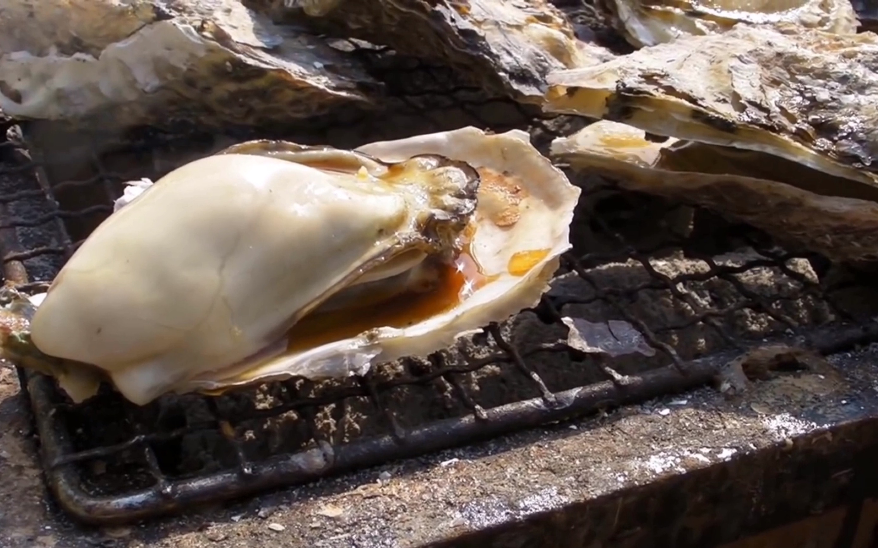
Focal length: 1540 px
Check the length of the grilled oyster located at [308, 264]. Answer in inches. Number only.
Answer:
4.5
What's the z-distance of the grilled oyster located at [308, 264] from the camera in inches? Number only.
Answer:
11.9
